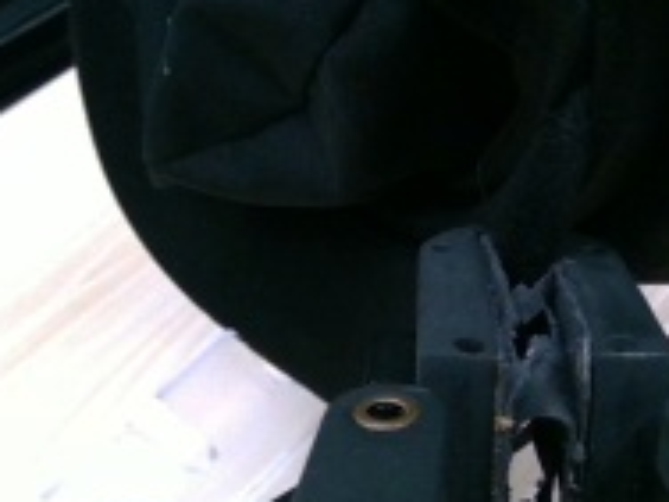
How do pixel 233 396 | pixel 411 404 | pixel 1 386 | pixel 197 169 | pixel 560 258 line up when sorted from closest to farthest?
pixel 411 404, pixel 560 258, pixel 197 169, pixel 233 396, pixel 1 386

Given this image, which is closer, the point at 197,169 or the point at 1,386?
the point at 197,169

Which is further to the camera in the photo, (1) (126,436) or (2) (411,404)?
(1) (126,436)

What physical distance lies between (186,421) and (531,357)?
0.776 ft

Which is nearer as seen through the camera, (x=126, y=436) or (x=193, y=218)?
(x=193, y=218)

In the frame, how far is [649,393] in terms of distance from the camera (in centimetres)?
7.6

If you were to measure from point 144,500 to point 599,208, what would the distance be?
0.231 meters

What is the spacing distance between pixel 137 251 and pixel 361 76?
258 mm

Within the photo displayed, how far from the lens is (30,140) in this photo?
0.471 meters

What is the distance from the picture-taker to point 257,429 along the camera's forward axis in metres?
0.298

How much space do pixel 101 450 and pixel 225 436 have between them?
1.99 inches

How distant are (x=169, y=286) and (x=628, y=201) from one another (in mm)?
279

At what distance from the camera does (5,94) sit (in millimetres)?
1168

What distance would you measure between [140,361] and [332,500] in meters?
0.287

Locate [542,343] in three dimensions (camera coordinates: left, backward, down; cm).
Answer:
(-2.7, -9.7, 1.2)

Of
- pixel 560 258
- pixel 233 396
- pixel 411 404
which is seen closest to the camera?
pixel 411 404

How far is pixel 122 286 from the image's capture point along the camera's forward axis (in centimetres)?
37.0

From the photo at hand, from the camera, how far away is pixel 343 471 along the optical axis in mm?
65

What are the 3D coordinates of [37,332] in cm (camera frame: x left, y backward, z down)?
(12.9, -36.4, 3.6)

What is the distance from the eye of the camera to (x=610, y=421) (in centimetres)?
7.8

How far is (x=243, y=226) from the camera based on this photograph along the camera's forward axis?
20.9cm

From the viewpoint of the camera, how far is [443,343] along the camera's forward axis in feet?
0.270

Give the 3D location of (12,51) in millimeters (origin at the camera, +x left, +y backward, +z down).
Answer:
(437, -1140, -275)
